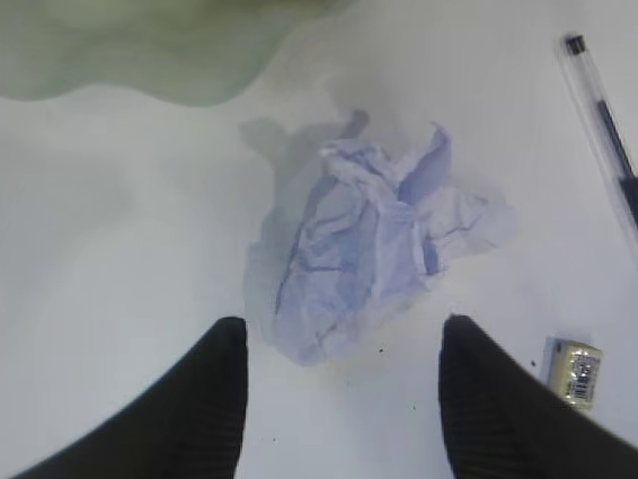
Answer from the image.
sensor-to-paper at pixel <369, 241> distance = 23.0 centimetres
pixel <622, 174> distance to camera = 30.2 centimetres
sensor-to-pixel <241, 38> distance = 26.4 centimetres
